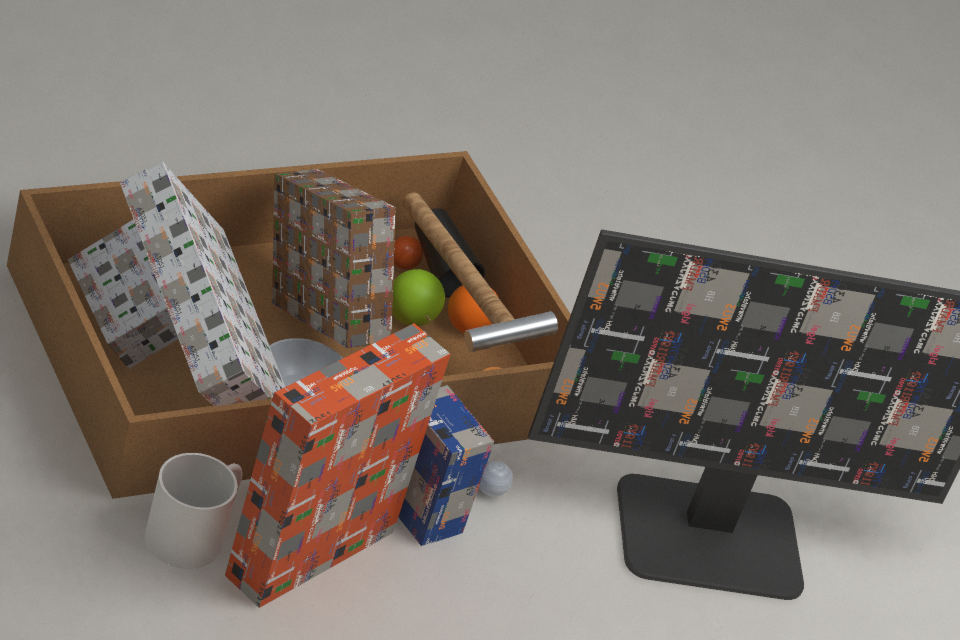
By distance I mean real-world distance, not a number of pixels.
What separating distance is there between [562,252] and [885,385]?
2.092 feet

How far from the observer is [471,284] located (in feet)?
11.010

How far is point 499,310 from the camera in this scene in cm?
330.5

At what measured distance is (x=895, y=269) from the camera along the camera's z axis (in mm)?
3801

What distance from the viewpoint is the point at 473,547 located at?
10.479 feet

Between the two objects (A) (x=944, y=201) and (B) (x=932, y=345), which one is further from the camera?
(A) (x=944, y=201)

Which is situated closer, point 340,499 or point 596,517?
point 340,499

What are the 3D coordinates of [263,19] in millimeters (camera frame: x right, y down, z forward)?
(-304, -421, 3878)

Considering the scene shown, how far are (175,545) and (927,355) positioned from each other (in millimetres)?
867

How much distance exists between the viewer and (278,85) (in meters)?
3.771

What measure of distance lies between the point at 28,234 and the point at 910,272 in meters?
1.246

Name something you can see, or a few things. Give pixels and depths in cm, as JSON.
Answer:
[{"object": "box", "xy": [333, 257], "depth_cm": 326.3}, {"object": "mug", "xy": [191, 509], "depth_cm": 299.8}]

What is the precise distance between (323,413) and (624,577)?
515 mm

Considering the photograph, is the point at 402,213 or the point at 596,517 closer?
the point at 596,517

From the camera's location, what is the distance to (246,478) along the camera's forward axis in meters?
3.185

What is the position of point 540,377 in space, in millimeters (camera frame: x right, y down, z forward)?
(72, 68, 3283)

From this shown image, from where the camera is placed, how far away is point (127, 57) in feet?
12.252

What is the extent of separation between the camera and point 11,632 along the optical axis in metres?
2.929
